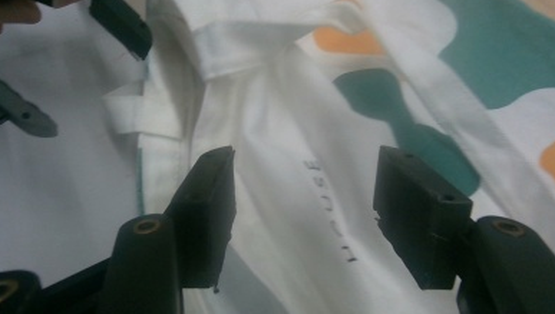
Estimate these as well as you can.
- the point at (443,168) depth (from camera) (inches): 7
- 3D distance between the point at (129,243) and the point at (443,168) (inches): 7
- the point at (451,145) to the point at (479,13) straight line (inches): 5
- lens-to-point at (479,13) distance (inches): 9
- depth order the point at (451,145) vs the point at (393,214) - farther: point at (451,145)
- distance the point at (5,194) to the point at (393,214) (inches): 9
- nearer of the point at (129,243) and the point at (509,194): point at (129,243)
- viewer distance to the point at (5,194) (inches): 8
